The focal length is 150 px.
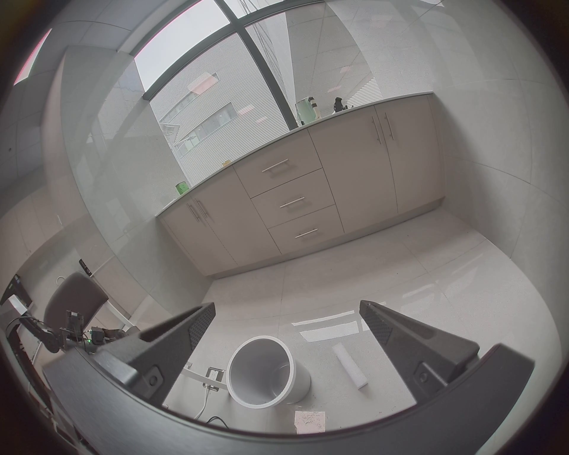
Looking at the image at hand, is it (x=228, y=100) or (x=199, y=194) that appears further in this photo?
(x=228, y=100)

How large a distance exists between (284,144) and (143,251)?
3.779 feet

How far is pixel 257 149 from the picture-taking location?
0.755 m

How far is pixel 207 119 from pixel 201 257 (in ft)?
4.075

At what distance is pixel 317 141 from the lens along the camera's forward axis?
70.5 centimetres

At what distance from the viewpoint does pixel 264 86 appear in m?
0.972

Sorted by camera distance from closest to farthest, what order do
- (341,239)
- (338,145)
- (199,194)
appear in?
1. (338,145)
2. (199,194)
3. (341,239)

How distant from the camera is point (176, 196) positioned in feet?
4.094

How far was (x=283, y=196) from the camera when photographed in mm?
867

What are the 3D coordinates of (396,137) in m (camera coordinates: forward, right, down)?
(0.634, 0.594, -0.485)

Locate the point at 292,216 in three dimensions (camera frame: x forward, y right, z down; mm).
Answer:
(926, 45, -67)

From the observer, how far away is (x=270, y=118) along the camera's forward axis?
1119mm

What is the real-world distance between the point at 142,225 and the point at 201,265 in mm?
582

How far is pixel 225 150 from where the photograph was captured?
128.6 cm

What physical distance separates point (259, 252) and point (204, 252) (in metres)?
0.468

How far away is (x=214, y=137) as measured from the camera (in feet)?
4.053

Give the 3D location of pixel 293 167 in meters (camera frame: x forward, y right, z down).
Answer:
(0.782, 0.047, -0.322)

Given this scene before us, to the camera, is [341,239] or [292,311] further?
[341,239]

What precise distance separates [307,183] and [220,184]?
0.506 meters

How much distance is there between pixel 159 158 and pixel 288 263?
1520 mm

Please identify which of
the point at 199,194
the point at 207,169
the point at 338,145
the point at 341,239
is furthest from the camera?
the point at 207,169

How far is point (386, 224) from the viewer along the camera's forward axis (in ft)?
3.095
